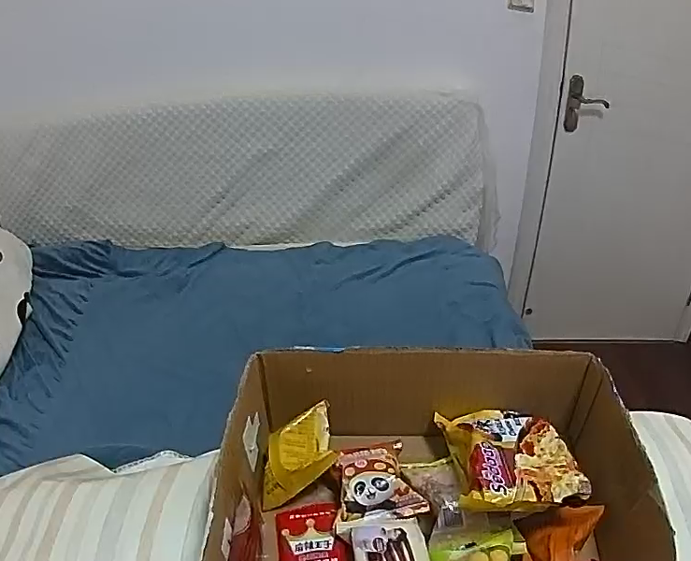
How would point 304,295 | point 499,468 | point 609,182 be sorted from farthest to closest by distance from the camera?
point 609,182
point 304,295
point 499,468

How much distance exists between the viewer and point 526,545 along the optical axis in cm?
42.8

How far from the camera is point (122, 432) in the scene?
1.023 meters

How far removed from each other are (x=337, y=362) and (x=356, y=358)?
0.019 meters

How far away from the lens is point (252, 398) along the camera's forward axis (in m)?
0.507

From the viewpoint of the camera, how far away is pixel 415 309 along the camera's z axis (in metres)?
1.378

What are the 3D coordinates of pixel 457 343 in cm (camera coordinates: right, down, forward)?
(24.9, 13.6, 125.6)

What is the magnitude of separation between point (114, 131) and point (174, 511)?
135.7 cm

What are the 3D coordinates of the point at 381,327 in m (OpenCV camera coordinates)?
(0.084, 0.108, 1.319)

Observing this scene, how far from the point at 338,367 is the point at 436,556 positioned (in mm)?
191

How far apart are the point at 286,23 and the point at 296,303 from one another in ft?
2.644

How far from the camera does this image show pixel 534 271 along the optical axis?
1.954m

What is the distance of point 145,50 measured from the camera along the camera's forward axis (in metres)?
1.508

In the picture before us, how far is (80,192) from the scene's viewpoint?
62.42 inches

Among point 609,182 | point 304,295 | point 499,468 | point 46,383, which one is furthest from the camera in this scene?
point 609,182

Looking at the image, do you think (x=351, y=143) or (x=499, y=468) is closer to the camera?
(x=499, y=468)

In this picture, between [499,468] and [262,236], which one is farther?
[262,236]

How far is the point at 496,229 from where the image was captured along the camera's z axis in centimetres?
185.0

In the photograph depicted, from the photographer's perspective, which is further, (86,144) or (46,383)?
(86,144)

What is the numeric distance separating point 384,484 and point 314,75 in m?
1.383

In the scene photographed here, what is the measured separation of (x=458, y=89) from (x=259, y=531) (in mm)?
1490

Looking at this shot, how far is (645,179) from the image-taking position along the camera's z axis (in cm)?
178.9

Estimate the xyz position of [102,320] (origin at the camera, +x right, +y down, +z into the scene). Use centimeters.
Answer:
(-60.4, 7.9, 134.3)
